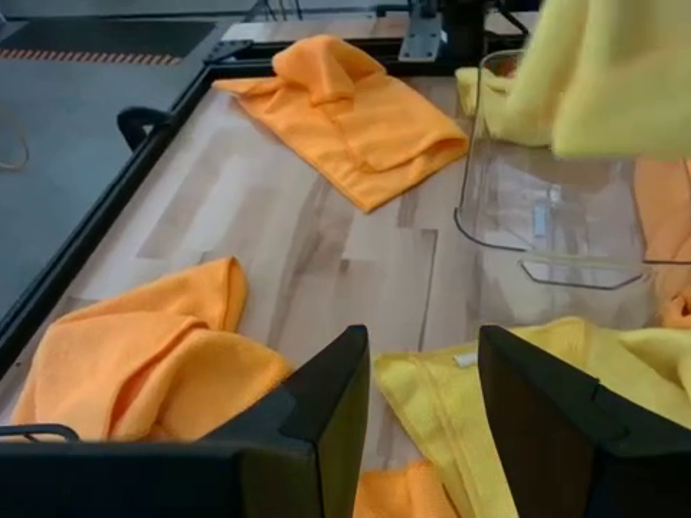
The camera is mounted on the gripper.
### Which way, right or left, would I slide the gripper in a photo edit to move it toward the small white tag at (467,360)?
Right

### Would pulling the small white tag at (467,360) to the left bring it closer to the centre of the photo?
Yes

